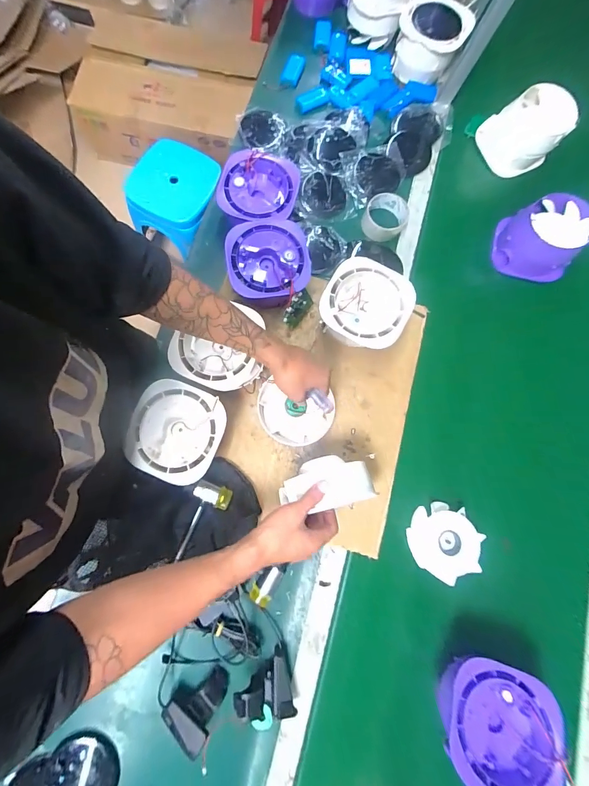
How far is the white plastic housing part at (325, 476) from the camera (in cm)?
48.9
